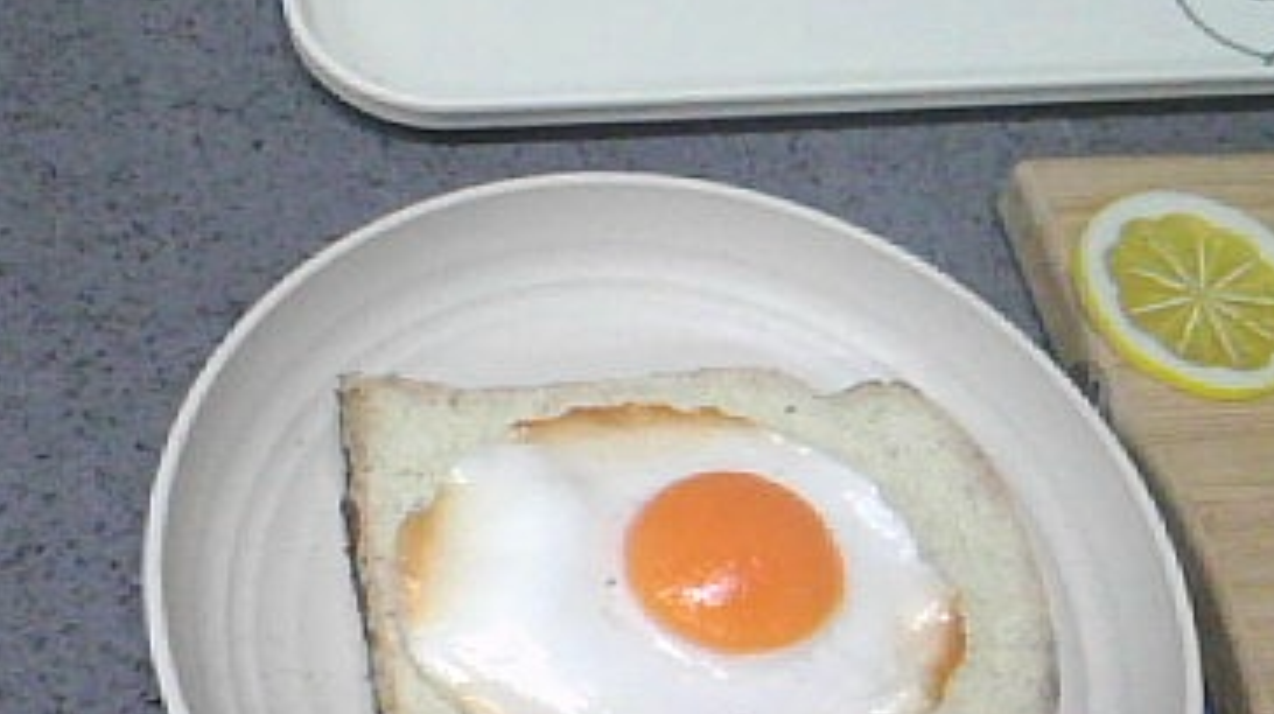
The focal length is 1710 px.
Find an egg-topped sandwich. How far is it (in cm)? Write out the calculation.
Location: (701, 621)
Edge pixels: (369, 649), (1029, 544)
Span in pixels = √((1029 - 369)² + (649 - 544)²) = 668 px
Actual span ≈ 13.4 cm
Depth = focal length × actual span / span in pixels = 1710 × 13.4 / 668 = 34.3 cm
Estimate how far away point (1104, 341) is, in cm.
38.4
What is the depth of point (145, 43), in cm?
40.4
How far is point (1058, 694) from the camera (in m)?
0.335
